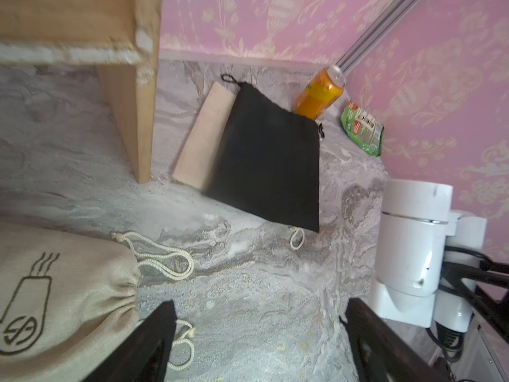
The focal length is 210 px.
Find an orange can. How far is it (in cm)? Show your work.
Location: (325, 88)
Endpoints: (309, 82), (331, 104)
Size in the image = √((331 − 309)² + (104 − 82)²) = 31 px
Real size ≈ 6.1 cm
Distance from the camera = focal length × real size / size in the image = 210 × 6.1 / 31 = 41.3 cm
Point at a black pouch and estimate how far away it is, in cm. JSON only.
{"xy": [265, 171], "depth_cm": 38.9}
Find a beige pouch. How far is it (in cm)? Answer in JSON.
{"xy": [49, 285], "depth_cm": 18.2}
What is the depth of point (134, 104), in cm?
17.2
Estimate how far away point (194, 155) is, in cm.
34.8
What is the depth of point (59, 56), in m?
0.112
